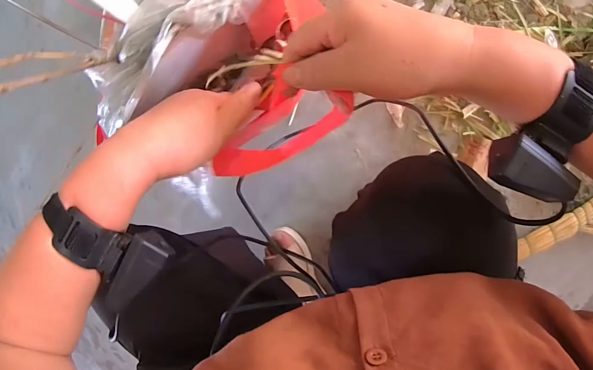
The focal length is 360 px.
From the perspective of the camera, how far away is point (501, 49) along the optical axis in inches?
6.85

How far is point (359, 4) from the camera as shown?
0.656ft

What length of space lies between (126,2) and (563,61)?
34.0 cm

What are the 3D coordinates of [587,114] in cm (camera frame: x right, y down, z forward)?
(17.6, -3.5, 16.4)

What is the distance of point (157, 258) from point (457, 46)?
0.243m

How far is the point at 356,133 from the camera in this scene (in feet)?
2.269

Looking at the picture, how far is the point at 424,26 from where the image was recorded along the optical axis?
18.7cm

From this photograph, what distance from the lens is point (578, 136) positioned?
0.176 metres

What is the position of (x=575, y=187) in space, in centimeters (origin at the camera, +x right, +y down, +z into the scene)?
(18.7, 1.1, 19.3)

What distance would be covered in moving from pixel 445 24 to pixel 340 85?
77 mm

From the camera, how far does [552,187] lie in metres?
0.195

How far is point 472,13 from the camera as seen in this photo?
552 millimetres

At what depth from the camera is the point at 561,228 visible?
1.930 feet

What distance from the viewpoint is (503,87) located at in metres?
0.184

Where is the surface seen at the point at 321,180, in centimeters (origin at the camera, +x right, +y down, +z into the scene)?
(5.2, -0.9, 74.0)
